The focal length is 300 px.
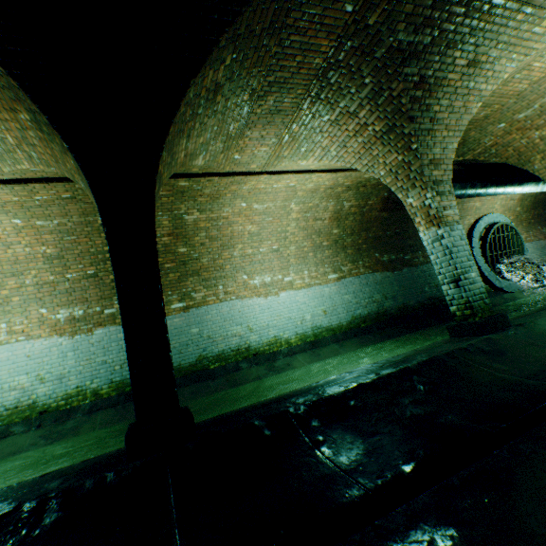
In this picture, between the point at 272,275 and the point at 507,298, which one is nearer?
the point at 272,275

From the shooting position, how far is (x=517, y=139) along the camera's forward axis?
7.55 metres

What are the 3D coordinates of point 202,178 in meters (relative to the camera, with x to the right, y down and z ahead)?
(-1.52, -2.03, 6.41)

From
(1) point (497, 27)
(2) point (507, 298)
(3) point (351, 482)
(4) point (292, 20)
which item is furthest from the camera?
(2) point (507, 298)

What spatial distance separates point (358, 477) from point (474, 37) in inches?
231

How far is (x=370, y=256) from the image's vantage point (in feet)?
35.5

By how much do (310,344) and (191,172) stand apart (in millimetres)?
5818

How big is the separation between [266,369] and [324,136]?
579 centimetres

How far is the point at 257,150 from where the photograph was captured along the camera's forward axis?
20.0 ft

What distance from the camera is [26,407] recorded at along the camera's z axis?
6494mm

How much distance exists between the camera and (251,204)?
323 inches

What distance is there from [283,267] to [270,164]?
11.8ft

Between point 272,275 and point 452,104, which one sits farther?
point 272,275

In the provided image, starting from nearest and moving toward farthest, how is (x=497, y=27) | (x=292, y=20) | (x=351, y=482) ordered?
1. (x=351, y=482)
2. (x=292, y=20)
3. (x=497, y=27)

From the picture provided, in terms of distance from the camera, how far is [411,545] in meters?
1.78

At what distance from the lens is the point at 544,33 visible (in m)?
4.83

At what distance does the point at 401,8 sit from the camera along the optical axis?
12.2 feet

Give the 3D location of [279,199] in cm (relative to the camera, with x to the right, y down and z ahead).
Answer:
(16, -207, 845)

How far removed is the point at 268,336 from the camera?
8.83 metres

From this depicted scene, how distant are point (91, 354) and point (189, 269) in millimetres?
3069

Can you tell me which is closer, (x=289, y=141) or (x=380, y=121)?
(x=380, y=121)

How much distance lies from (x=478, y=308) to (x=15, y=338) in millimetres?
9258

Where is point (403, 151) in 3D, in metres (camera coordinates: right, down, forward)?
(2.24, -2.11, 5.24)
